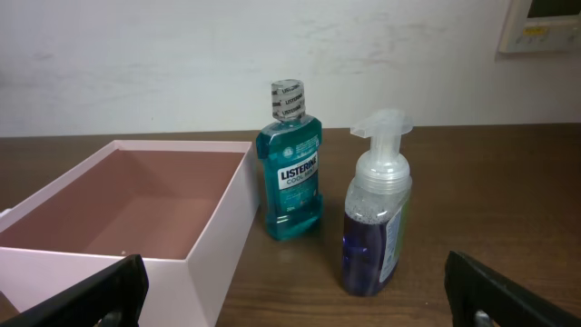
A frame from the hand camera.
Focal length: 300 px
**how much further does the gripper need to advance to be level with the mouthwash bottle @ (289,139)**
About 19.9 centimetres.

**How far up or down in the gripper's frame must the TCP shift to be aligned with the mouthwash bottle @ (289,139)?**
Down 2.8 centimetres.

